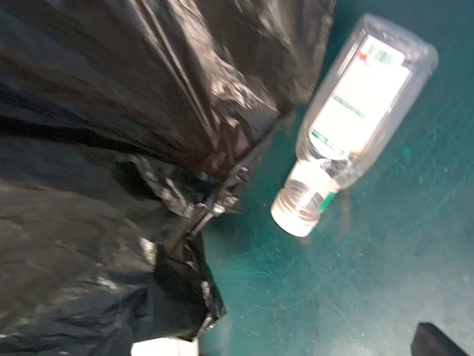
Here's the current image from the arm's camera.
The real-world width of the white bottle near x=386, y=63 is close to 6.1 cm.
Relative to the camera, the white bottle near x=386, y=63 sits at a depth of 18.3 cm.
